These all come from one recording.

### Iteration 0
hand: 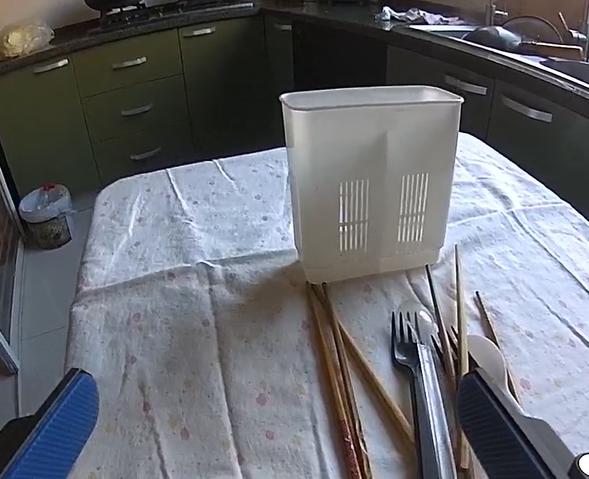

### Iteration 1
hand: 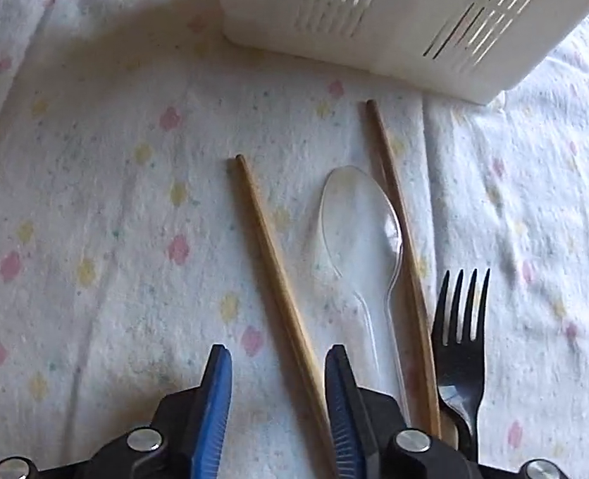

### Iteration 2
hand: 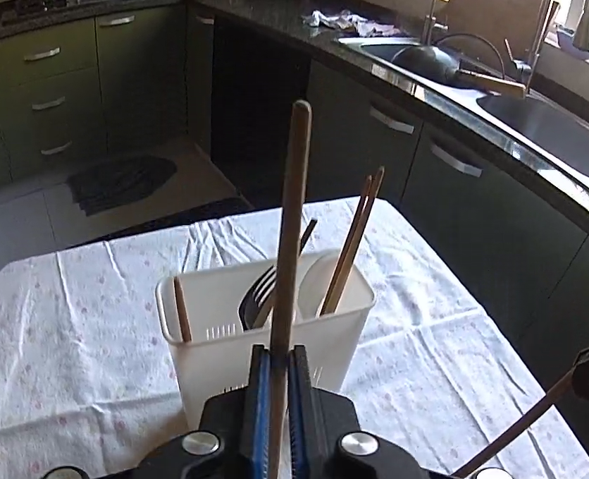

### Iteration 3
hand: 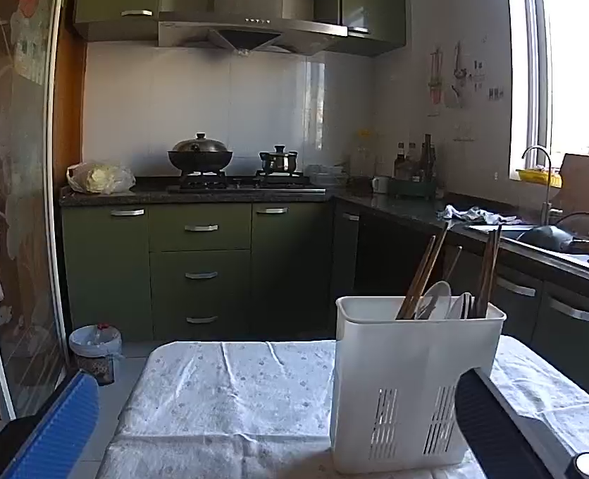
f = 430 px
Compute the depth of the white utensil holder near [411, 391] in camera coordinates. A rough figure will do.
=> roughly 345 mm
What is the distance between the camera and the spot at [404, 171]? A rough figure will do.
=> roughly 2134 mm
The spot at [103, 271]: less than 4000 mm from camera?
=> yes
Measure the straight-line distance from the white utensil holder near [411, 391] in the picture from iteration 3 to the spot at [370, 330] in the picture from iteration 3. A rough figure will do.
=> roughly 73 mm
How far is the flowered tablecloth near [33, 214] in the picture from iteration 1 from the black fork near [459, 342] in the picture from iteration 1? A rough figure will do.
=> roughly 162 mm
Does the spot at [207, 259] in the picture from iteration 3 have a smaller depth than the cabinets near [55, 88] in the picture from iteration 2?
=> no
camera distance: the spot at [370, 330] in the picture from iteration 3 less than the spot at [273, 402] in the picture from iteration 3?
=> yes
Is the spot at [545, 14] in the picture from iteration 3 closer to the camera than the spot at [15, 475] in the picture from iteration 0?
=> no
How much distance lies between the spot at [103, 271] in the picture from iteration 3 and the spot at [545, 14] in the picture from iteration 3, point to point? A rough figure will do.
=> roughly 2291 mm
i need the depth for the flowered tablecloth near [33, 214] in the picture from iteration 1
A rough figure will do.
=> roughly 133 mm
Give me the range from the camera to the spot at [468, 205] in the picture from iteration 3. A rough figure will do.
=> roughly 1794 mm
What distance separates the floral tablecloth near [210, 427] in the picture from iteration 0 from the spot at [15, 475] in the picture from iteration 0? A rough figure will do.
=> roughly 228 mm
